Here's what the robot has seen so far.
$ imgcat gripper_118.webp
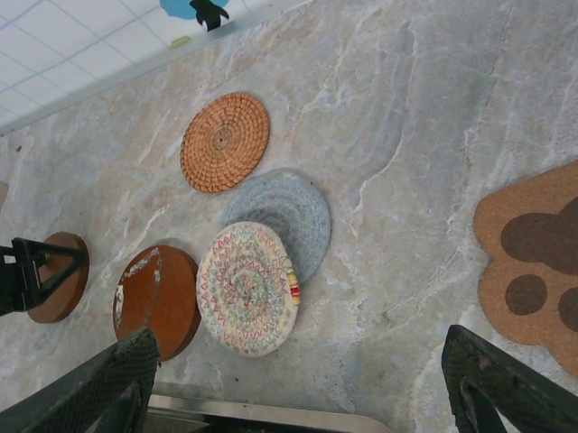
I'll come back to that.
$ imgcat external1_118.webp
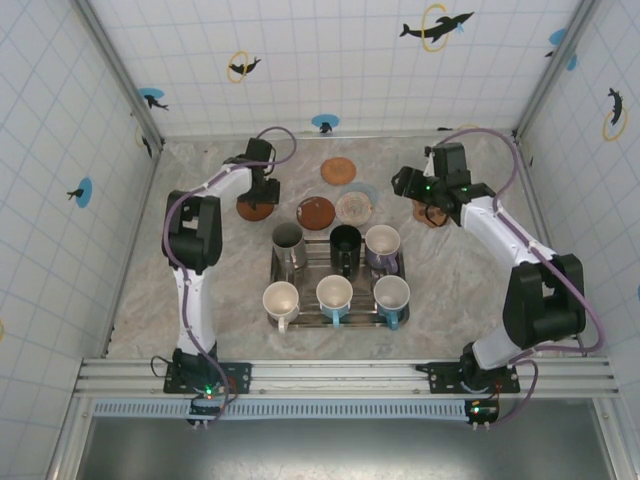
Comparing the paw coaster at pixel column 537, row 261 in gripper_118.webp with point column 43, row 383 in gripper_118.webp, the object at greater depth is point column 43, row 383 in gripper_118.webp.
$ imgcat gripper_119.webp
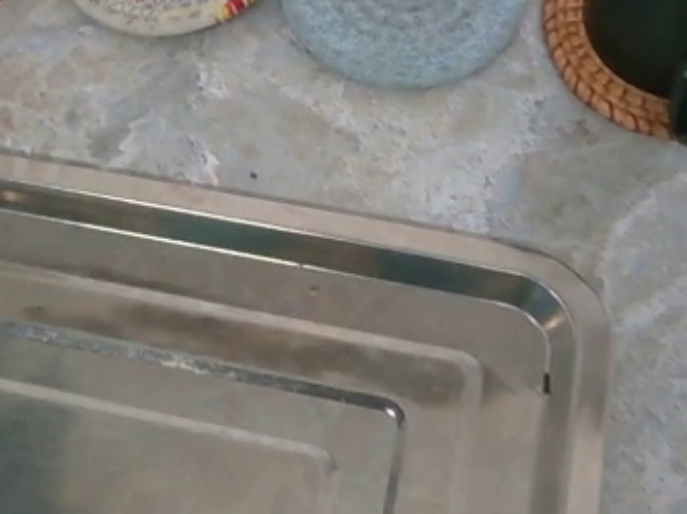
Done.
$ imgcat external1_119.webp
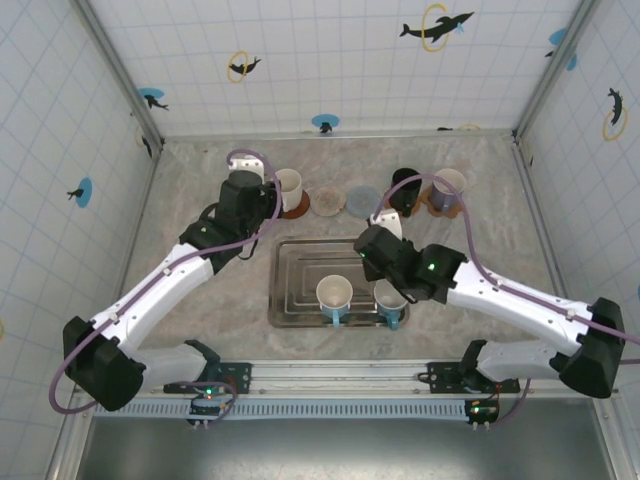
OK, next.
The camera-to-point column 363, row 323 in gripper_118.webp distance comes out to 24.9 cm.
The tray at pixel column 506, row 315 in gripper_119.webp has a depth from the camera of 30.0 cm.
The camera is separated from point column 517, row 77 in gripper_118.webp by 24.4 cm.
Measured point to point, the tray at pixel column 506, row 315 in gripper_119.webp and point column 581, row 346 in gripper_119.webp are 2.8 cm apart.
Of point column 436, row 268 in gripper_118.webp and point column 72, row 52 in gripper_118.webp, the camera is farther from point column 72, row 52 in gripper_118.webp.
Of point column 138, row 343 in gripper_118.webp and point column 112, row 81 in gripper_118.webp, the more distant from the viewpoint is point column 112, row 81 in gripper_118.webp.
